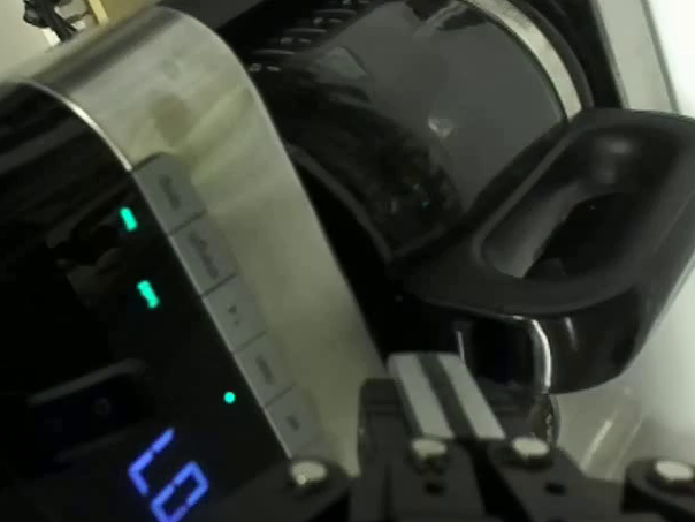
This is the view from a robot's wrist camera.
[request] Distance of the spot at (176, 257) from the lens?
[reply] 18.6 centimeters
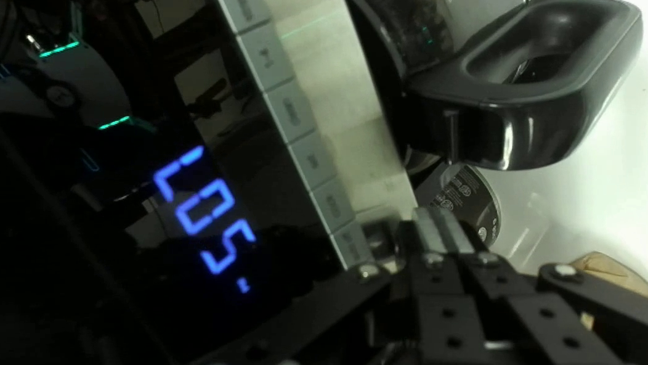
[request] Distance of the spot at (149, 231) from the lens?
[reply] 10.9 centimeters
